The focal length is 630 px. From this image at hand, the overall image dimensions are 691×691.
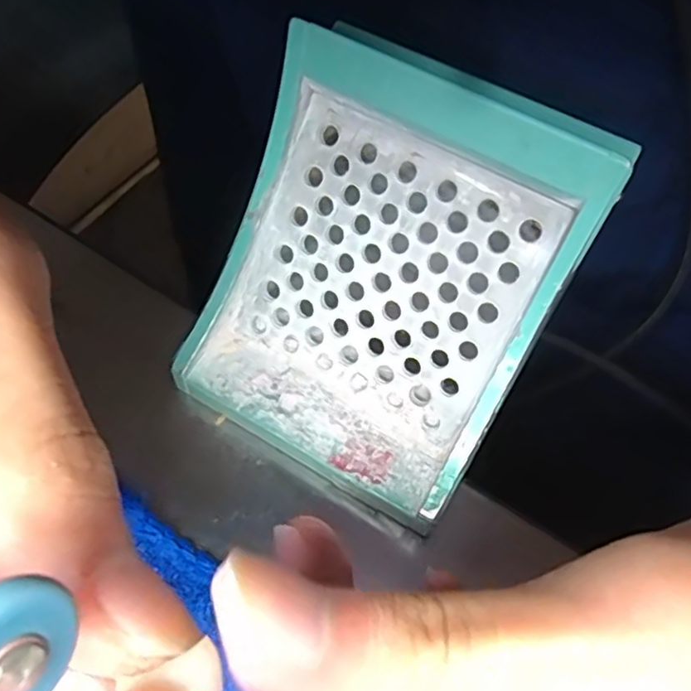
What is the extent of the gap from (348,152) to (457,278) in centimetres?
3.8

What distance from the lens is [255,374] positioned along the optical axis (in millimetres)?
156

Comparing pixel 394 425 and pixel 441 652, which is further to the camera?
pixel 394 425

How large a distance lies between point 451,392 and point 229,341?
0.058 m

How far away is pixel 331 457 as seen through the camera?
14.8 centimetres

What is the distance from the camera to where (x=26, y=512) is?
73 mm

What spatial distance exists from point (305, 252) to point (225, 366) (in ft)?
0.114

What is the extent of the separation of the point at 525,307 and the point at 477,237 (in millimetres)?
18

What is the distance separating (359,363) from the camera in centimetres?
15.4

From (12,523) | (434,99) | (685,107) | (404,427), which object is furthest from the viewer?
(685,107)

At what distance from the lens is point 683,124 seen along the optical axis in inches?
8.54

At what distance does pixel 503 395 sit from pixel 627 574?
0.056m

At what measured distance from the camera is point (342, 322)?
153 millimetres

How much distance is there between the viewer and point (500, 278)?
0.448 feet

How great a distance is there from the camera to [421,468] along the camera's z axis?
0.148 meters

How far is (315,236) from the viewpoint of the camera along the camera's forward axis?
15.1 cm

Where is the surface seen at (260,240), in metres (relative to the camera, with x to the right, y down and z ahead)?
(-0.021, -0.026, 0.154)

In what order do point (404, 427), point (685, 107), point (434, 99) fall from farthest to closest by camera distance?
point (685, 107) > point (404, 427) > point (434, 99)

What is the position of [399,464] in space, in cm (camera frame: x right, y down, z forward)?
(1.3, 2.8, 14.8)

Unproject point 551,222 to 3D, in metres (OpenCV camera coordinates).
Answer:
(0.042, -0.025, 0.129)

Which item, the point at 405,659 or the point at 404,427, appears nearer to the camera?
the point at 405,659

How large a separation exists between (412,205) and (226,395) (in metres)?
0.063

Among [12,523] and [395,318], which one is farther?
[395,318]
